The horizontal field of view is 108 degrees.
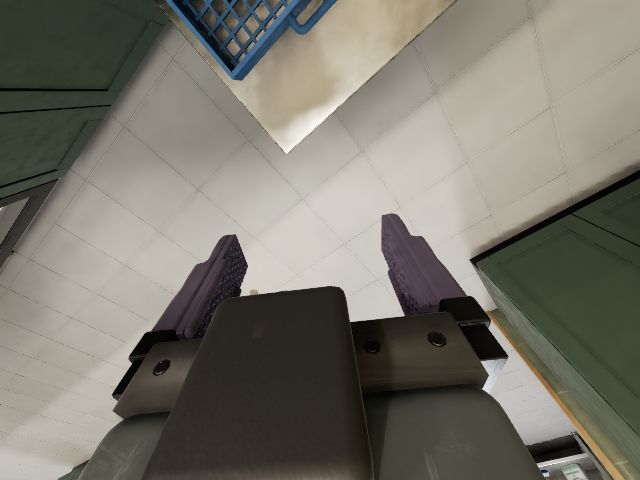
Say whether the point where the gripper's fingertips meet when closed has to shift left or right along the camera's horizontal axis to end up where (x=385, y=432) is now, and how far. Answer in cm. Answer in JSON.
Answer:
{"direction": "right", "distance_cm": 2.0}

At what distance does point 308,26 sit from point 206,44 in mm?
169

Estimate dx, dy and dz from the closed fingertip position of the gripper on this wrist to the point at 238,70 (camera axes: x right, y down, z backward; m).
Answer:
(-0.134, -0.293, -0.241)

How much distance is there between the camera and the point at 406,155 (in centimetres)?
90.3

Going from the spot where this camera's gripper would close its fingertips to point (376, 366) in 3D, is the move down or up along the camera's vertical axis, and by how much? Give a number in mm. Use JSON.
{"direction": "down", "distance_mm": 31}

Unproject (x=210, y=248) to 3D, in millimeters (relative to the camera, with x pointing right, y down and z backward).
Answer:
(-524, 41, -1111)

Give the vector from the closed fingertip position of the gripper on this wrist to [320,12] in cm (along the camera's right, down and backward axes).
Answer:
(0.7, -36.3, -21.2)

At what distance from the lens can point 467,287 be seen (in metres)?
1.300

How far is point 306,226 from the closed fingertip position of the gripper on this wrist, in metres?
0.907

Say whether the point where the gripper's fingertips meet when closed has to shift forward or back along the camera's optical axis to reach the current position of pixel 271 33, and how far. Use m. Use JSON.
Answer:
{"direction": "forward", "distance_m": 0.217}

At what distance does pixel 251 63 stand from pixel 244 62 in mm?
31

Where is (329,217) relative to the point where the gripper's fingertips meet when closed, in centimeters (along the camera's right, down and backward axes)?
(4.9, -10.2, -88.1)

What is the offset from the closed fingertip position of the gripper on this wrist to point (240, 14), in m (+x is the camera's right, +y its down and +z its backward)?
(-0.142, -0.423, -0.276)

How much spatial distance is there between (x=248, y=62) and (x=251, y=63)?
0.022m

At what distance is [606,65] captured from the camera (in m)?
0.765

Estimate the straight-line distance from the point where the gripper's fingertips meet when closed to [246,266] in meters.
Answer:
0.048

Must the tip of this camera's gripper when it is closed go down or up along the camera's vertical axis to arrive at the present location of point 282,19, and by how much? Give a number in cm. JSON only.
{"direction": "up", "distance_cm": 34.9}

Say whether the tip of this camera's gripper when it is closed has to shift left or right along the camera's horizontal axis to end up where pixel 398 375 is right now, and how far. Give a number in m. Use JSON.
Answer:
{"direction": "right", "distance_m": 0.026}

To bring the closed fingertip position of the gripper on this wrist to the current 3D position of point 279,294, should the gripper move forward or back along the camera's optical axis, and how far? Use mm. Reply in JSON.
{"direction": "back", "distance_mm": 103}

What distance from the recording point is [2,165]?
1.842 ft
